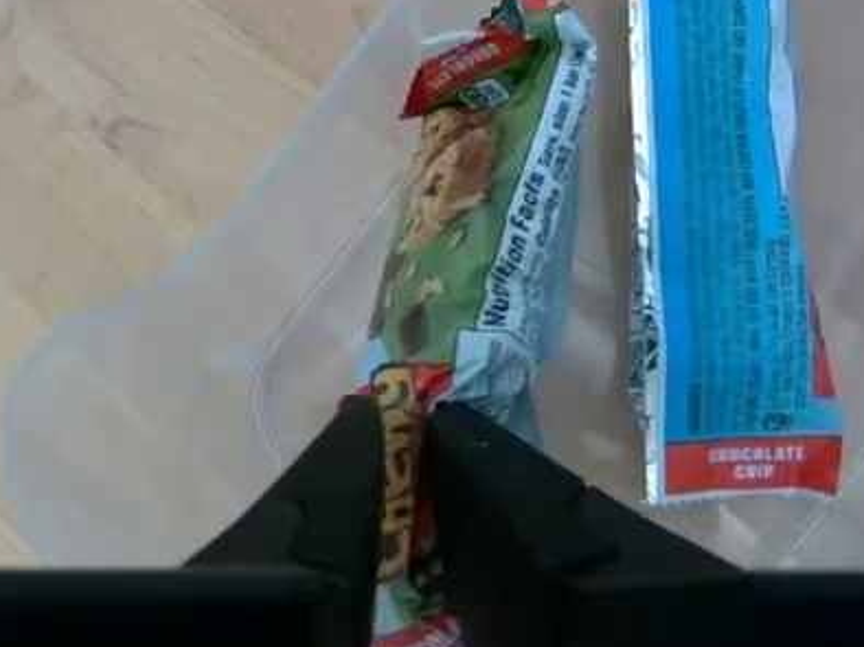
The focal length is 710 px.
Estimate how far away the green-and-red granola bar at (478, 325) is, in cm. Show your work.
Physical span ≈ 2.7 cm
Opposite edges: (373, 310), (553, 337)
Apparent span = √((553 - 373)² + (337 - 310)²) = 182 px
Distance = focal length × physical span / apparent span = 710 × 2.7 / 182 = 10.5 cm
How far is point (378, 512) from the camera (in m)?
0.082
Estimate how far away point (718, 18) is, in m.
0.137
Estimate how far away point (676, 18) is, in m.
0.138
